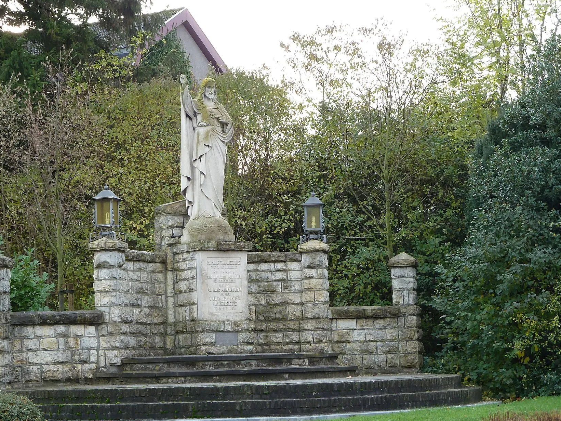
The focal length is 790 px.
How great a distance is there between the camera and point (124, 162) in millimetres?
21114

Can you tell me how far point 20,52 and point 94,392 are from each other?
1272 cm

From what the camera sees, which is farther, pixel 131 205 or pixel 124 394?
pixel 131 205

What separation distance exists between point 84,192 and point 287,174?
17.5ft

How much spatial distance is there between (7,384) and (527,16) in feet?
55.1

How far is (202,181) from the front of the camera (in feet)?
48.0

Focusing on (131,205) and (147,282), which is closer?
(147,282)

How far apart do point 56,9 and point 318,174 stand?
932 cm

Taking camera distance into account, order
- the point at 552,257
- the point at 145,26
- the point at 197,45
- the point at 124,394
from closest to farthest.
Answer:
the point at 124,394
the point at 552,257
the point at 145,26
the point at 197,45

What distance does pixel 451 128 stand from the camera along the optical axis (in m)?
20.3

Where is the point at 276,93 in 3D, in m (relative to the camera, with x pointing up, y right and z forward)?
(3.17, -0.11, 21.41)

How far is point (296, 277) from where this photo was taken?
49.6 feet

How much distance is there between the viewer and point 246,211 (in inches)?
837

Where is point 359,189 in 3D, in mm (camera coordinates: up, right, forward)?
(538, 2032, 20483)

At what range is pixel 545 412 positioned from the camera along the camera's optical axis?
376 inches

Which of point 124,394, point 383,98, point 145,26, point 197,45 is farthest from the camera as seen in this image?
point 197,45

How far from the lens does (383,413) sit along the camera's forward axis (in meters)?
10.9

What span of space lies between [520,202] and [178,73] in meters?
14.3

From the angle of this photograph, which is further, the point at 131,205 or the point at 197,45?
the point at 197,45

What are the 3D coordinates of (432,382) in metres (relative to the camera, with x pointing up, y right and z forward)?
(-2.74, 2.43, 12.59)

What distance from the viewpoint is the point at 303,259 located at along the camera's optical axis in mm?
15137

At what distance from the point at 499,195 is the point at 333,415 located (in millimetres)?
5789

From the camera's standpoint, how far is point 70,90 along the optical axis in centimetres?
2109
